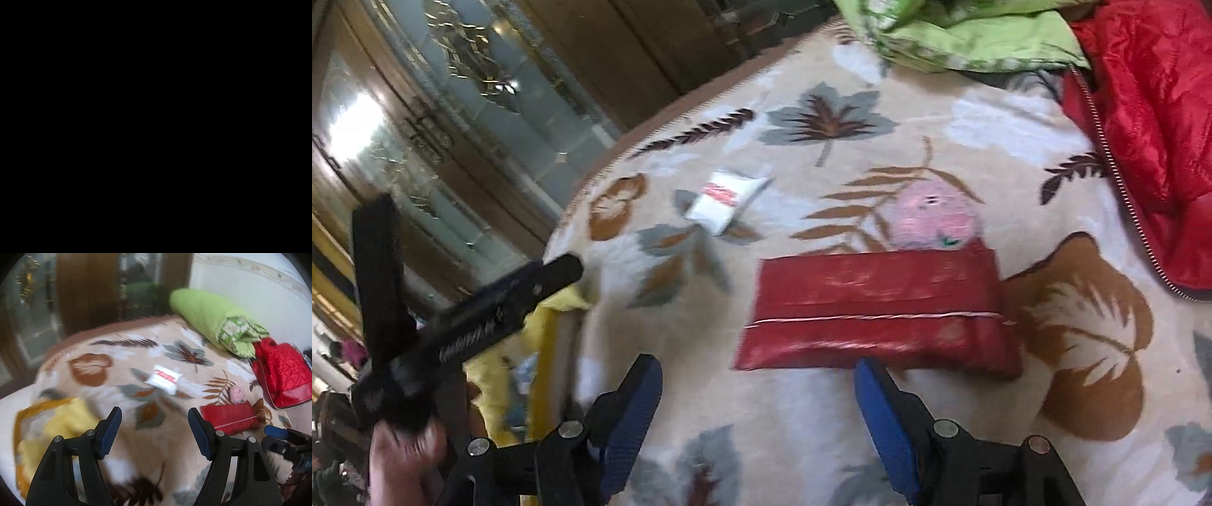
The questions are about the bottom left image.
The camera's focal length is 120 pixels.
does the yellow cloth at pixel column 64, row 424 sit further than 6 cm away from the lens yes
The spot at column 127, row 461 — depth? 15.6 cm
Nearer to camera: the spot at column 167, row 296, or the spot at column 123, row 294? the spot at column 123, row 294
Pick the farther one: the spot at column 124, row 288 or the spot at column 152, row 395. the spot at column 124, row 288
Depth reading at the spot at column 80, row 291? 49.3 cm
